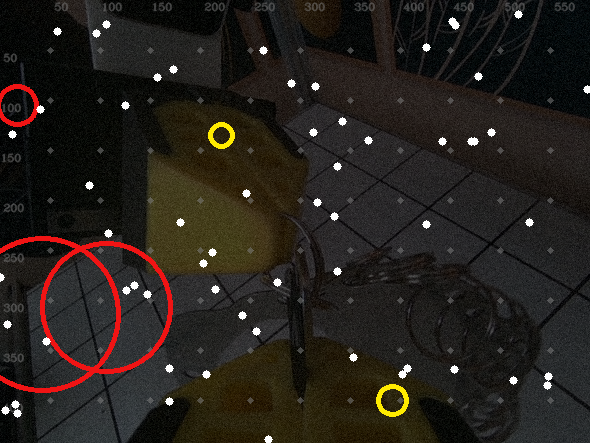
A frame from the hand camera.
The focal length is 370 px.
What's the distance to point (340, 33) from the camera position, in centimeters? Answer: Approx. 65.5 cm.
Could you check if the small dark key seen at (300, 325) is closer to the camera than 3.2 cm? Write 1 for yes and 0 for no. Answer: 0
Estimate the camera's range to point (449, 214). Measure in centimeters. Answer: Approx. 51.0 cm.
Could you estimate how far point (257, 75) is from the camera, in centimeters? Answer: Approx. 78.1 cm.
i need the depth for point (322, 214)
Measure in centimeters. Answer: Approx. 58.4 cm.
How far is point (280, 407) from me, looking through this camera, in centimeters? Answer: Approx. 6.1 cm.
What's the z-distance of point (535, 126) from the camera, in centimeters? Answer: Approx. 45.5 cm.
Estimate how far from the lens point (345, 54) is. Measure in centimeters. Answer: Approx. 68.0 cm.
